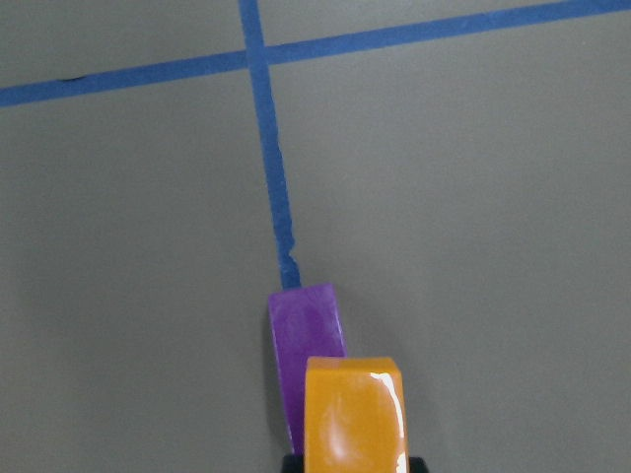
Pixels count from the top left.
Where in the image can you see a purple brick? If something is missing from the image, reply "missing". (x=306, y=329)
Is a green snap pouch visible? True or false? false
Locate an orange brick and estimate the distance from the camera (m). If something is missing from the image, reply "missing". (x=354, y=413), 0.144 metres
